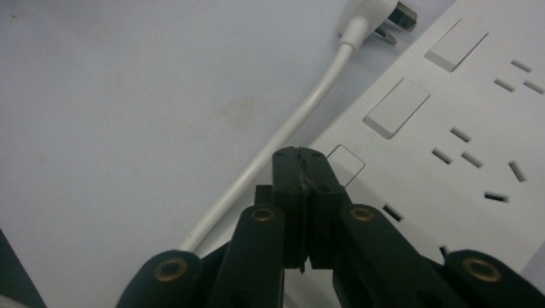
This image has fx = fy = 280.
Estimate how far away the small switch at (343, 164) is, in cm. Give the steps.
Actual size ≈ 1.4 cm
Edges: (331, 152), (355, 176)
Apparent size = √((355 - 331)² + (176 - 152)²) = 34 px
Distance from the camera = focal length × actual size / apparent size = 280 × 1.4 / 34 = 11.5 cm
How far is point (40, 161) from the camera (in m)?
0.165
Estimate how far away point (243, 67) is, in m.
0.170
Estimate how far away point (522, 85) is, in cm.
11.8
